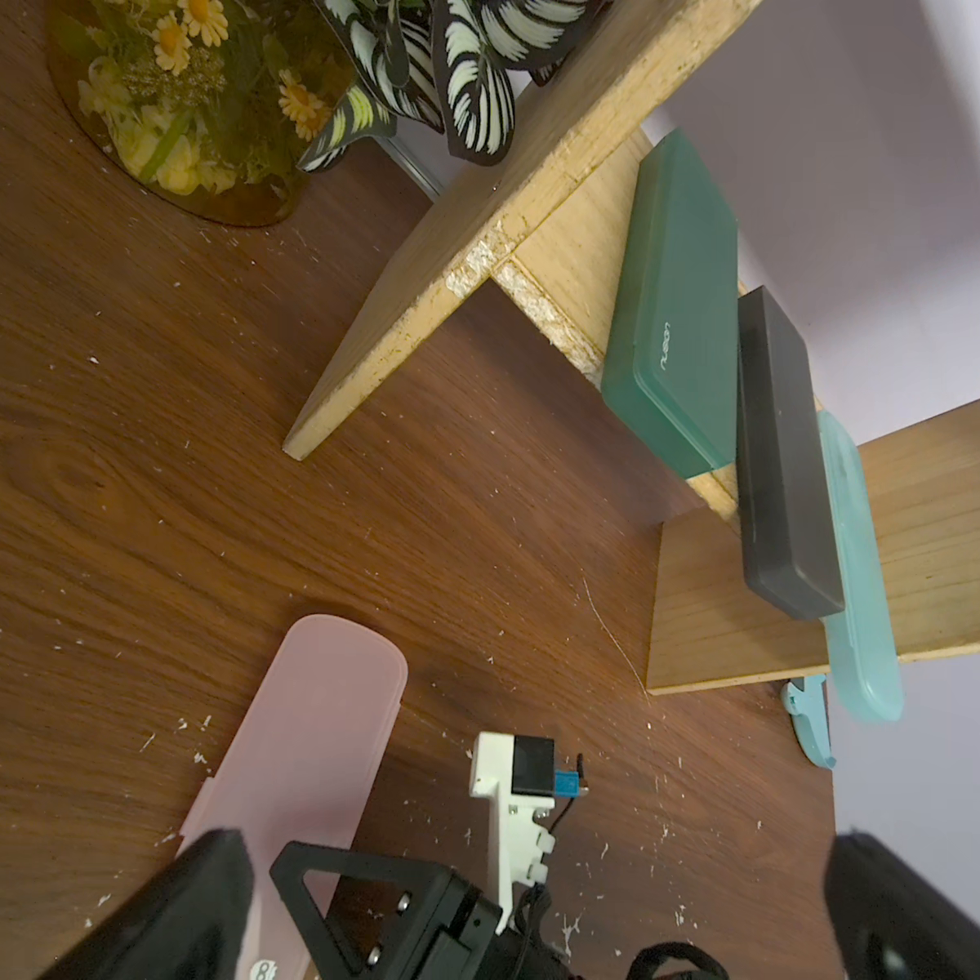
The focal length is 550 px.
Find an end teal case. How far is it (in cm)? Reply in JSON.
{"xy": [671, 365], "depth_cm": 23.7}
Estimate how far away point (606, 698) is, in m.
0.510
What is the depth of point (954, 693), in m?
0.779
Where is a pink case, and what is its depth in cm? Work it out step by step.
Position in the image: (290, 784)
Edge pixels: (216, 773), (357, 823)
Apparent span = sqrt((357 - 216)^2 + (823 - 773)^2) = 150 px
True span ≈ 7.8 cm
Depth = focal length * true span / apparent span = 550 * 7.8 / 150 = 28.6 cm
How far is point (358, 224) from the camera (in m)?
0.443
